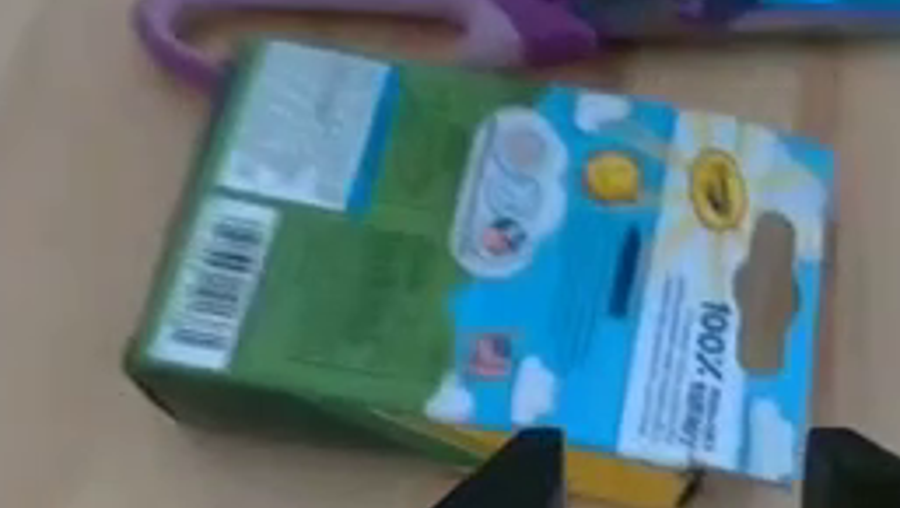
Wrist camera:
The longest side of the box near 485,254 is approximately eleven centimetres.
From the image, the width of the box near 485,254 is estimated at seven centimetres.
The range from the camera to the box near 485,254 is twenty centimetres.
